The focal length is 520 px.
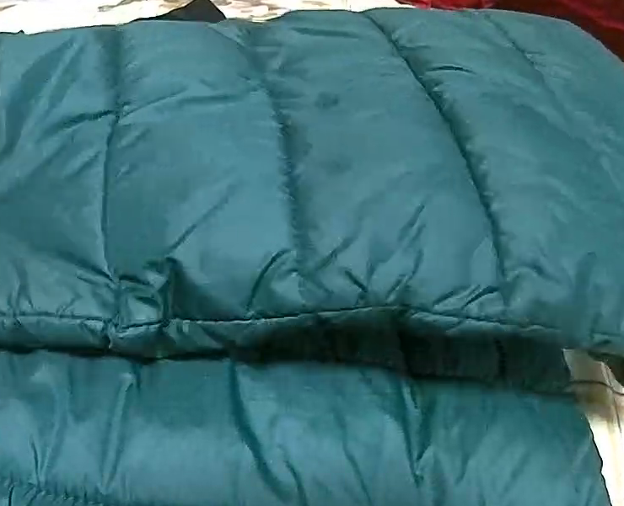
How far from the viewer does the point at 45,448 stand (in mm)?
100

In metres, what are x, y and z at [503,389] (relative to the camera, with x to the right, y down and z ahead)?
(0.057, 0.035, 0.140)

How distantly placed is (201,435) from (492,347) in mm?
88

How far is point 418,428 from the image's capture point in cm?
12.4

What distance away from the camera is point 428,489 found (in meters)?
0.11

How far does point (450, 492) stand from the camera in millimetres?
112

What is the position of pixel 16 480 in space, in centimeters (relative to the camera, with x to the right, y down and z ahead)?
(-6.4, 4.8, 9.3)

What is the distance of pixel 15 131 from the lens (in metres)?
0.13

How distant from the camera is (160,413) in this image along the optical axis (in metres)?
0.11

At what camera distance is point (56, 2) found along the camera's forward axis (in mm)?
579

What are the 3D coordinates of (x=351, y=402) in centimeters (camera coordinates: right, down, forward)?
(1.0, 3.6, 12.6)

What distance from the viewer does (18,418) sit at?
10.5cm

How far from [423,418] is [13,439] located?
10.2cm

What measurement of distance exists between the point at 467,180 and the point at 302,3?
52.4 cm

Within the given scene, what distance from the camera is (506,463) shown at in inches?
4.77
